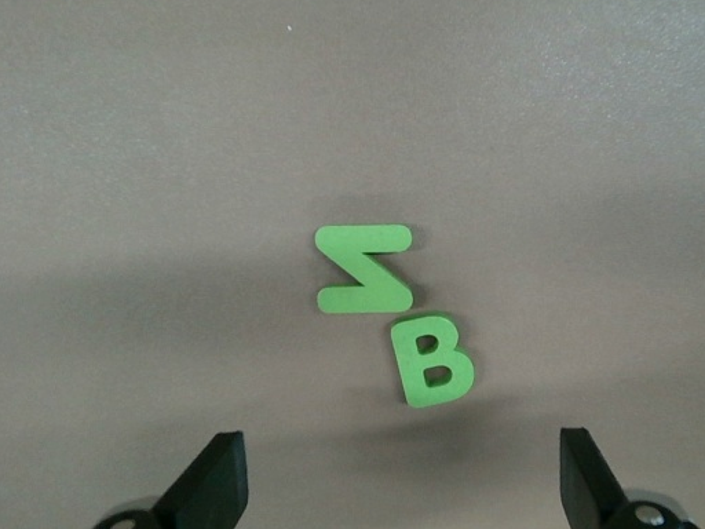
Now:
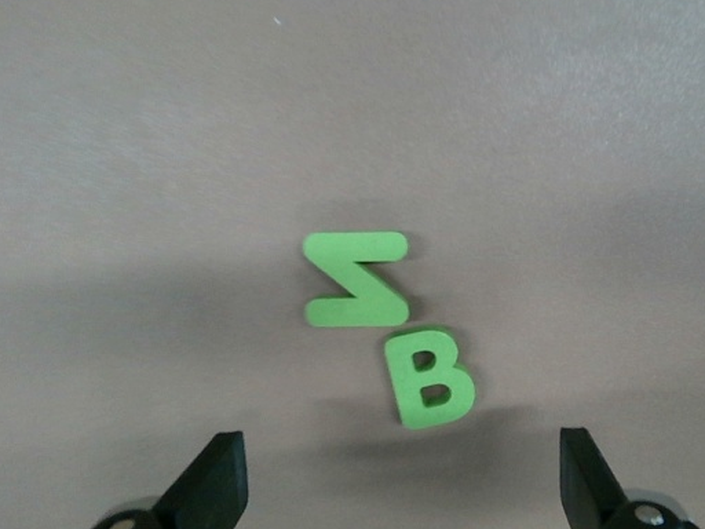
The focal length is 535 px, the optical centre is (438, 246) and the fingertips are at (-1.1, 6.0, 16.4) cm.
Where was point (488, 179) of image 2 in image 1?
[486, 176]
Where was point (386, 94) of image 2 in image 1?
[391, 96]
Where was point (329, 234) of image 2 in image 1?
[339, 227]
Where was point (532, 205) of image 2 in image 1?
[527, 200]
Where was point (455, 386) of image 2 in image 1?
[455, 367]
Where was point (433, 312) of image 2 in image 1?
[435, 299]
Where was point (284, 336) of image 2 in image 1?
[296, 322]
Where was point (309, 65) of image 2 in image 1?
[319, 69]
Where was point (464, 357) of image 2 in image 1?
[464, 341]
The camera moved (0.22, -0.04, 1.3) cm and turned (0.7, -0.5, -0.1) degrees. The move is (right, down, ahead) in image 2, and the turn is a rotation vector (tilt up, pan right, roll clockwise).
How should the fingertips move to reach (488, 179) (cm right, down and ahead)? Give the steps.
Match in image 1: (486, 176)
Lens distortion: small
Corrected for the turn = (486, 176) rotated by (-0.7, 0.5, 0.1) degrees = (491, 183)
Shift in y = 183 - 179 = 4 px, too small to triangulate
Depth by eye ~ 17.0 cm
Right of the camera = (x - centre x) * depth / focal length = (488 - 438) * 17.0 / 535 = 1.6 cm
Down from the camera = (y - centre y) * depth / focal length = (179 - 246) * 17.0 / 535 = -2.1 cm
From the fingertips = (right, down, depth) - fingertips = (1.6, -2.1, 17.0) - (-1.1, 6.0, 16.4) = (2.7, -8.1, 0.6) cm
Would the fingertips close on that exact spot? no
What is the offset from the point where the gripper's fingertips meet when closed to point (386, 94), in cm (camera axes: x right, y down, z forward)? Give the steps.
Match in image 1: (391, 96)
Lens distortion: small
Corrected for the turn = (391, 96) rotated by (-0.7, 0.5, 0.1) degrees = (396, 103)
Shift in x = 396 - 386 = 10 px
Pixels from centre = 396 - 438 = -42 px
Depth = (focal length * move right - pixels from centre * move ahead) / shift = (535 * 0.22 - (-42) * 1.3) / 10 = (117.7 - (-54.6)) / 10 = 172.3 / 10 = 17.2 cm
Right of the camera = (x - centre x) * depth / focal length = (386 - 438) * 17.2 / 535 = -1.7 cm
Down from the camera = (y - centre y) * depth / focal length = (94 - 246) * 17.2 / 535 = -4.9 cm
From the fingertips = (right, down, depth) - fingertips = (-1.7, -4.9, 17.2) - (-1.1, 6.0, 16.4) = (-0.6, -10.9, 0.8) cm
Would the fingertips close on that exact spot? no
